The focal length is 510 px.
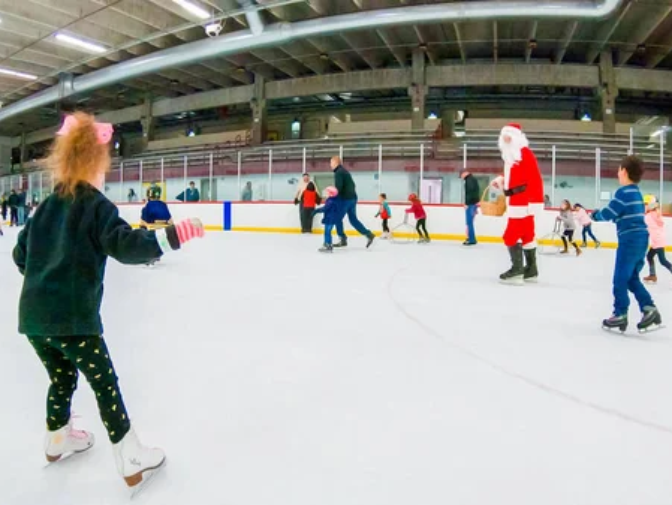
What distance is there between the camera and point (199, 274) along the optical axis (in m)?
5.48

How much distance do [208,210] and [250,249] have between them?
667 cm

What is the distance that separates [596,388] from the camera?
2.13 m

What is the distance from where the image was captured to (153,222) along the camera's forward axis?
6708 mm

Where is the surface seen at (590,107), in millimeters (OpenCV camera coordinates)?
(9672, -5514, 18936)

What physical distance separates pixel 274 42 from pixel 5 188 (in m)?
16.2

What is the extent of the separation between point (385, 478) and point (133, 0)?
1395 centimetres

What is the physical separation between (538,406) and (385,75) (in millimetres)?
17231

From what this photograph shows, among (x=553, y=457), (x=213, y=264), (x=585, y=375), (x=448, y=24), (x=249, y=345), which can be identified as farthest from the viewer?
(x=448, y=24)

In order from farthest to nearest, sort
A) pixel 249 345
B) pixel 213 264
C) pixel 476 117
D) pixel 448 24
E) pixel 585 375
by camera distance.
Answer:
1. pixel 476 117
2. pixel 448 24
3. pixel 213 264
4. pixel 249 345
5. pixel 585 375

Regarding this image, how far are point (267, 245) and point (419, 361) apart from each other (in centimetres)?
724

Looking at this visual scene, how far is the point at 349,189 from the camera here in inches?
305

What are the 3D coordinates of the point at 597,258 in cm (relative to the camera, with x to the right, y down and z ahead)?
(411, 9, 782)

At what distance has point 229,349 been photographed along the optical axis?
269cm

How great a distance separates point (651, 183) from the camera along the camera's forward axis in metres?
11.5

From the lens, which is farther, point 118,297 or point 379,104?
point 379,104

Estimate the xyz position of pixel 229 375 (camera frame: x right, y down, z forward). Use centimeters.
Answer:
(-48, 55, 231)

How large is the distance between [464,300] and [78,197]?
324 centimetres

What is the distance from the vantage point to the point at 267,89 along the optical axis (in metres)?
19.9

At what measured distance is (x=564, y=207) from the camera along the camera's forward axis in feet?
28.3

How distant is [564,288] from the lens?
4796 millimetres

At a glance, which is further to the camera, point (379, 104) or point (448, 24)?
point (379, 104)

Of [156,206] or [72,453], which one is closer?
[72,453]
